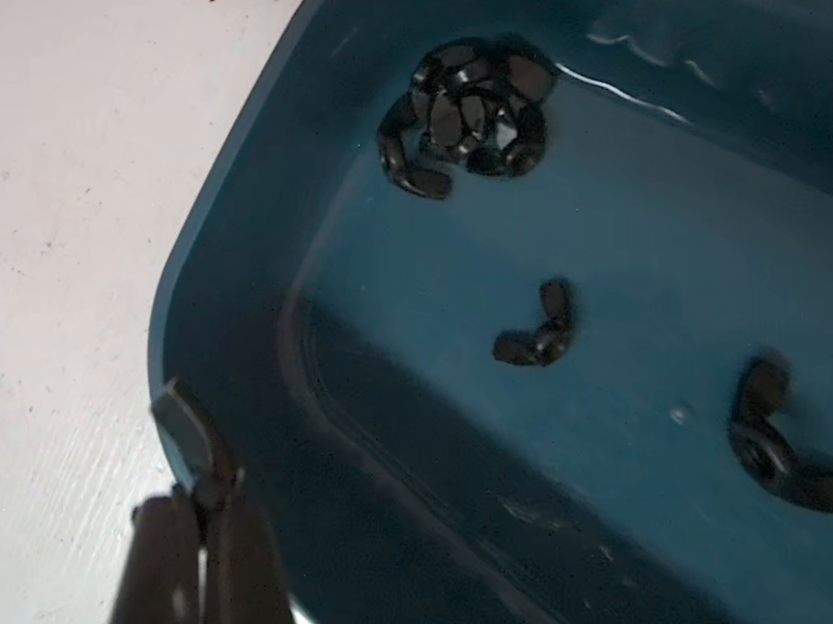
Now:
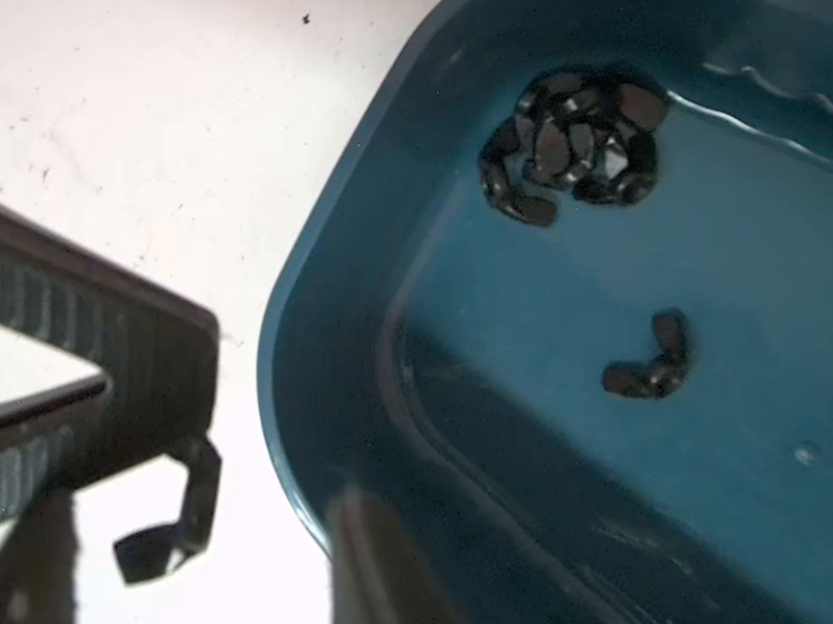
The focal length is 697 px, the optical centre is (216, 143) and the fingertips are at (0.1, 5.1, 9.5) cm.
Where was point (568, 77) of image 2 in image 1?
[461, 49]
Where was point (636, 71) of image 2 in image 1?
[525, 43]
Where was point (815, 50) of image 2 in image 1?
[689, 18]
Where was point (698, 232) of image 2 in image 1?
[583, 200]
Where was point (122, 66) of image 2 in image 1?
[29, 48]
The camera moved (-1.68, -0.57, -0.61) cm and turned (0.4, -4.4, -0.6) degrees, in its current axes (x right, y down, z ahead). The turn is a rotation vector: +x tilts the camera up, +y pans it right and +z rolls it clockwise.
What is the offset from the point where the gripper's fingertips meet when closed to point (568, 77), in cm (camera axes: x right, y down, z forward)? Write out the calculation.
In image 1: (461, 49)
Lens distortion: small
With the camera's turn undone = (461, 49) rotated by (-0.4, 4.4, 0.6) degrees = (524, 54)
Disparity in x = 524 - 568 = -44 px
Pixels from centre = 524 - 216 = 308 px
Depth = (focal length · move right - pixels from centre · move ahead) / disparity = (697 · (-1.68) - 308 · (-0.61)) / (-44) = (-1170.96 - (-187.88)) / (-44) = -983.08 / (-44) = 22.3 cm
Right of the camera = (x - centre x) · depth / focal length = (568 - 216) · 22.3 / 697 = 11.3 cm
Down from the camera = (y - centre y) · depth / focal length = (77 - 143) · 22.3 / 697 = -2.1 cm
From the fingertips = (right, down, depth) - fingertips = (11.3, -2.1, 22.3) - (0.1, 5.1, 9.5) = (11.2, -7.2, 12.8) cm
Between the fingers? no
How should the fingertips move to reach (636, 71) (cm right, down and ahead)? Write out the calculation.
In image 1: (525, 43)
Lens distortion: small
With the camera's turn undone = (525, 43) rotated by (-0.4, 4.4, 0.6) degrees = (592, 48)
Disparity in x = 592 - 636 = -44 px
Pixels from centre = 592 - 216 = 376 px
Depth = (focal length · move right - pixels from centre · move ahead) / disparity = (697 · (-1.68) - 376 · (-0.61)) / (-44) = (-1170.96 - (-229.36)) / (-44) = -941.6 / (-44) = 21.4 cm
Right of the camera = (x - centre x) · depth / focal length = (636 - 216) · 21.4 / 697 = 12.9 cm
Down from the camera = (y - centre y) · depth / focal length = (71 - 143) · 21.4 / 697 = -2.2 cm
From the fingertips = (right, down, depth) - fingertips = (12.9, -2.2, 21.4) - (0.1, 5.1, 9.5) = (12.8, -7.3, 11.9) cm
Between the fingers? no
